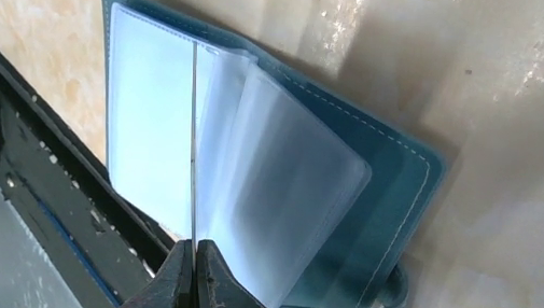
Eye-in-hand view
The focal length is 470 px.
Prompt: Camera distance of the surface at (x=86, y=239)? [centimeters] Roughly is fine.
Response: 33cm

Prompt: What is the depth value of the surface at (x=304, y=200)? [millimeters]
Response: 151mm

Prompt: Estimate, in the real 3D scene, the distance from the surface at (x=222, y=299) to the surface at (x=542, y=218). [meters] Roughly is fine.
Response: 0.08m

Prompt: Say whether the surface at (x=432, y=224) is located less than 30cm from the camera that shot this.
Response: yes

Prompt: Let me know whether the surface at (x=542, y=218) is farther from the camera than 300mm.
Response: no

